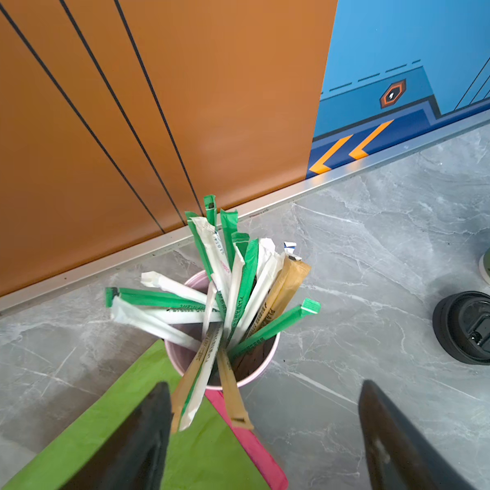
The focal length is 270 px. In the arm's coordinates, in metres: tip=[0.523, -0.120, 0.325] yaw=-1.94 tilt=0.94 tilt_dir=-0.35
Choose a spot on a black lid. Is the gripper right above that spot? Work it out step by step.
Black lid: at (473, 322)
Going straight down, the gripper lands at: (267, 391)
Error right in the picture ≈ 0.267 m
Error up in the picture ≈ 0.072 m
Picture right, in the arm's axes = (cos(yaw), sin(yaw)) = (cos(-1.94), sin(-1.94)) = (-0.361, -0.933)
Picture up, in the arm's axes = (-sin(yaw), cos(yaw)) = (0.933, -0.361)
Move = error right × picture right + error up × picture up = 0.267 × (-0.361, -0.933) + 0.072 × (0.933, -0.361) = (-0.029, -0.275) m
New position = tip + move = (0.523, -0.120) + (-0.029, -0.275) = (0.494, -0.395) m
Distance to move = √((-0.029)² + (-0.275)²) = 0.277 m
Lined up (within 0.02 m)? 0.277 ≥ 0.02, so no
